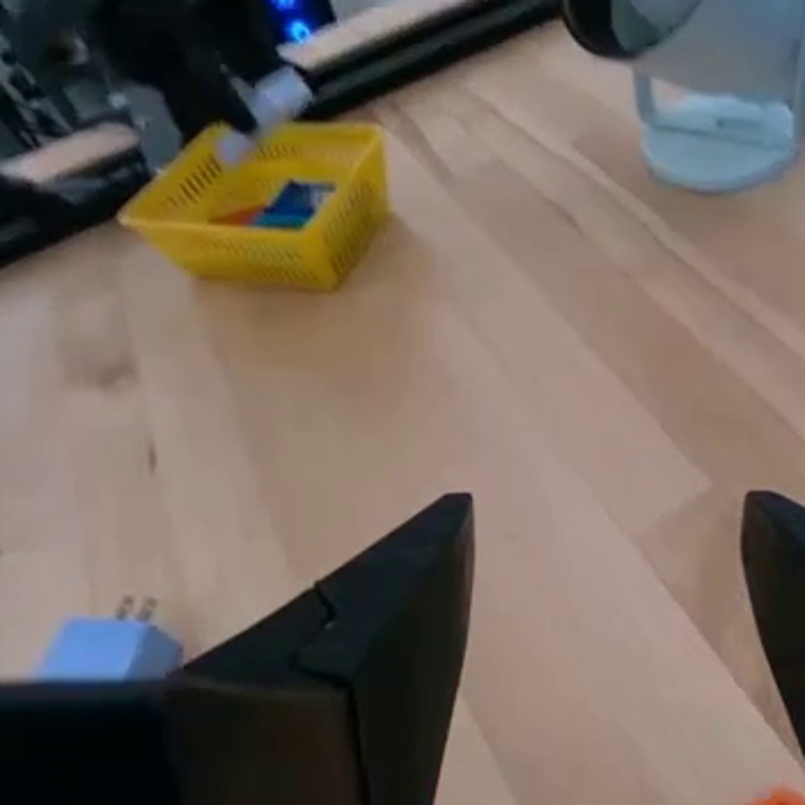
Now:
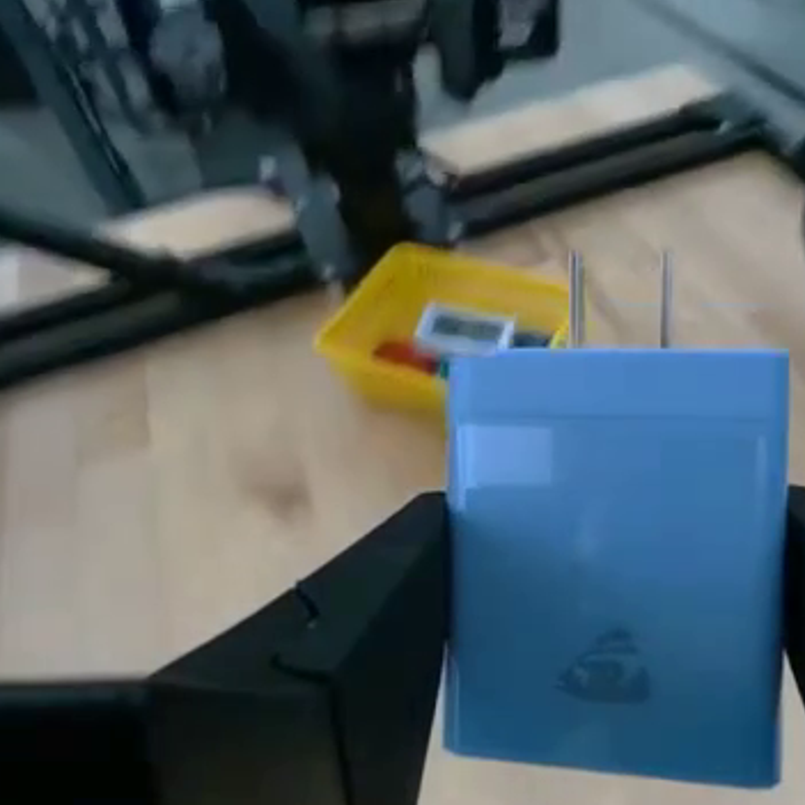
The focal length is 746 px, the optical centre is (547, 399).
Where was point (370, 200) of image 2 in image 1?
[189, 99]
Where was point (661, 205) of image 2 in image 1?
[499, 65]
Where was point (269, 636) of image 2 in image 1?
on the gripper
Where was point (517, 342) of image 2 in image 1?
[330, 191]
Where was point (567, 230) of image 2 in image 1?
[405, 103]
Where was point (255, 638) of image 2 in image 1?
on the gripper
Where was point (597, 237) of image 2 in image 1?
[433, 103]
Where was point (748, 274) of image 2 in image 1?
[579, 107]
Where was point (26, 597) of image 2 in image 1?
out of view
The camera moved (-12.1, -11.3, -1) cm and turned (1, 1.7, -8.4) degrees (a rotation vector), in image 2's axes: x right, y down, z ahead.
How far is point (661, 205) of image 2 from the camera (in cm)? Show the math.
Same point in image 1: (499, 65)
Lens distortion: small
Without the rotation = (499, 65) rotated by (-1, -1.7, 8.4) degrees = (525, 75)
Parallax in x = 525 - 661 = -136 px
Pixels from centre = 525 - 547 = -22 px
Depth = (focal length × move right - pixels from centre × move ahead) / parallax = (746 × (-12.1) - (-22) × (-1)) / (-136) = (-9026.6 - 22) / (-136) = -9048.6 / (-136) = 66.5 cm
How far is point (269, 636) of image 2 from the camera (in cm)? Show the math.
Same point in image 1: it moves with the camera, so can't triangulate
Depth ≈ 6.4 cm
